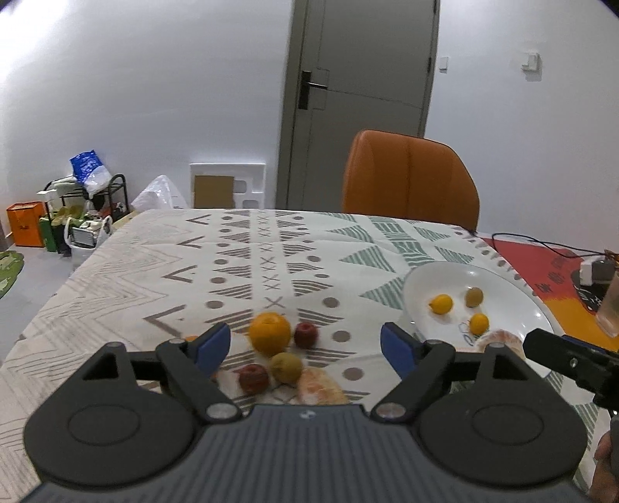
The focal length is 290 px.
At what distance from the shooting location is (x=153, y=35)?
110.6cm

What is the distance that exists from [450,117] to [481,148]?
33.9cm

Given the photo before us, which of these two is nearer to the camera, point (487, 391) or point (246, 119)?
point (487, 391)

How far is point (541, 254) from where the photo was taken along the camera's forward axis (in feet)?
1.756

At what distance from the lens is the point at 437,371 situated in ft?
0.248

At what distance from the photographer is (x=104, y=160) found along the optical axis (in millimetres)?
1441

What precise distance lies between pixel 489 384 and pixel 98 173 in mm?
1943

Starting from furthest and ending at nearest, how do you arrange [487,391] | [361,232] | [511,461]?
[361,232], [487,391], [511,461]

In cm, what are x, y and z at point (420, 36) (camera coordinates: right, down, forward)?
(69.3, -135.8, 126.9)

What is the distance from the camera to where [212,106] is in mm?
1409

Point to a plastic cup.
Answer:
[610, 305]

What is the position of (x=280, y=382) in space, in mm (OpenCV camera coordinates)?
(-22, 101, 221)

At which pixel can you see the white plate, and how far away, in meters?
[426,281], 0.327 meters

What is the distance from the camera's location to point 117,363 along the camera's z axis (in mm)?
74

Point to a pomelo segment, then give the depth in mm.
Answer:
[318,387], 200 mm

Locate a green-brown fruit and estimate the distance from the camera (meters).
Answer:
(285, 366), 0.217 meters

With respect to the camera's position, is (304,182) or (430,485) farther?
(304,182)

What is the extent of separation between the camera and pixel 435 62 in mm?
1346

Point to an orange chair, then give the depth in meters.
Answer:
(410, 179), 0.804 meters

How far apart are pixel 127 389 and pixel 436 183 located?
90.5 centimetres

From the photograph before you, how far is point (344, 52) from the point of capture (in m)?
1.320

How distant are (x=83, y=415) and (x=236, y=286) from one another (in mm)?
276

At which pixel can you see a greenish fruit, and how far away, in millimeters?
(474, 297), 316 millimeters
